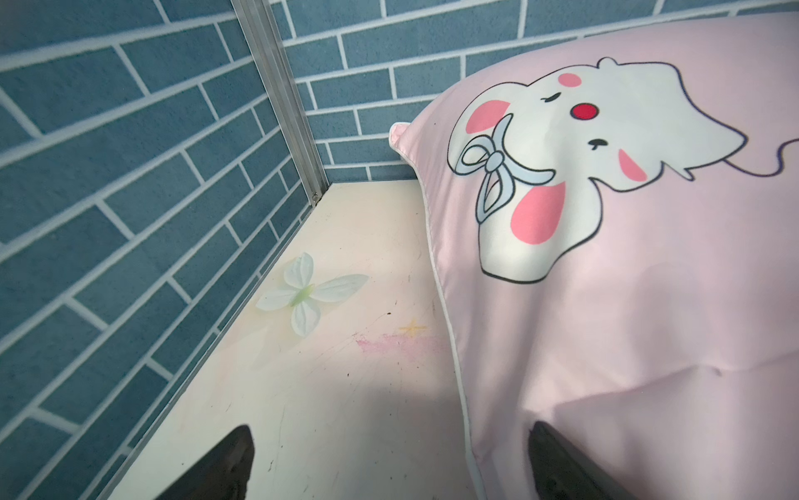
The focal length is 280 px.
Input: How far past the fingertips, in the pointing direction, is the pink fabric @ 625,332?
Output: 0.006 meters.
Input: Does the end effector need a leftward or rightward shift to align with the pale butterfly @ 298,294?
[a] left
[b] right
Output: [a] left
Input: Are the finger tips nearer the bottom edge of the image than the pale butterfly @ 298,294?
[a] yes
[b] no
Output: [a] yes
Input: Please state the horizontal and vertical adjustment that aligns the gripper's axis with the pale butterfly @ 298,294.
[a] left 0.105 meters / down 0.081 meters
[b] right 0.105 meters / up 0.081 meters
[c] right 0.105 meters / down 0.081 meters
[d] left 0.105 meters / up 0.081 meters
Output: [a] left 0.105 meters / down 0.081 meters
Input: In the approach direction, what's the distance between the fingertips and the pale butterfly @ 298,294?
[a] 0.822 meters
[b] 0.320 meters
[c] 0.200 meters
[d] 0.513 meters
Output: [c] 0.200 meters
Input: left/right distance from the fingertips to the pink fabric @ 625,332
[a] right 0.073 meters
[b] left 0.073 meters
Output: [a] right 0.073 meters
